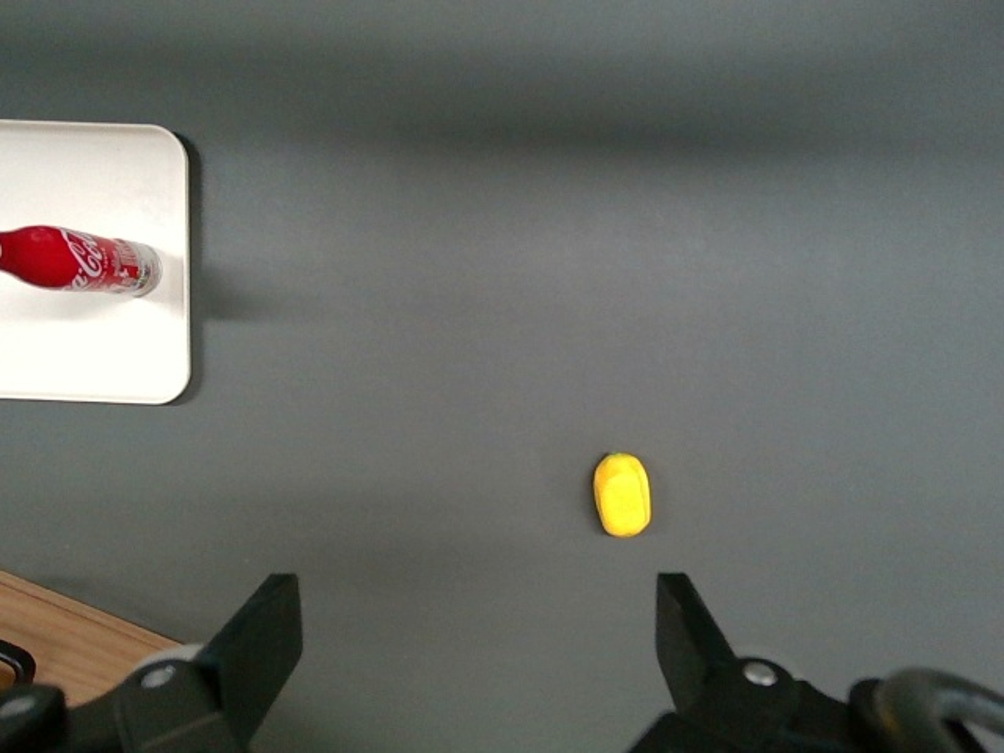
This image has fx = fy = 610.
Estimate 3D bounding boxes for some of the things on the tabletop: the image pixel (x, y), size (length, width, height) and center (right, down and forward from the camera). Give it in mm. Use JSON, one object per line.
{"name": "yellow oval object", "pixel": [620, 483], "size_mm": [74, 51, 40], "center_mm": [113, 112, 577]}

